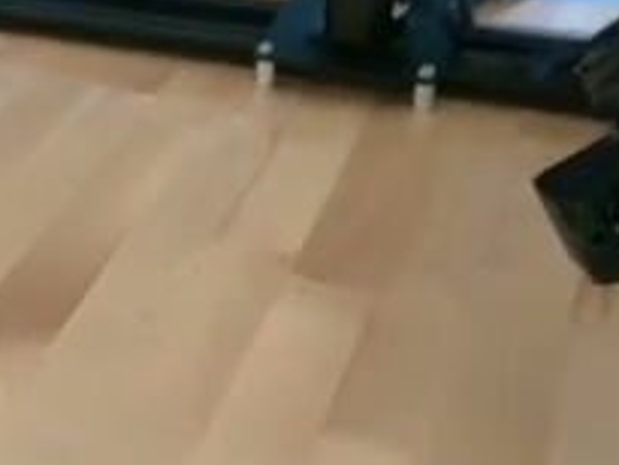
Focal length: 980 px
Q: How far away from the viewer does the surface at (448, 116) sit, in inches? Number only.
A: 25.6
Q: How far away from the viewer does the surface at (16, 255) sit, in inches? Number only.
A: 20.5
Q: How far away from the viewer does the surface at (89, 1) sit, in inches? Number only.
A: 29.5
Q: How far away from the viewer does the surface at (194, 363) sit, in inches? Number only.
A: 18.0
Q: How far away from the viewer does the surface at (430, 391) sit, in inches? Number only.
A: 17.7
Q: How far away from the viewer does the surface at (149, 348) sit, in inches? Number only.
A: 18.3
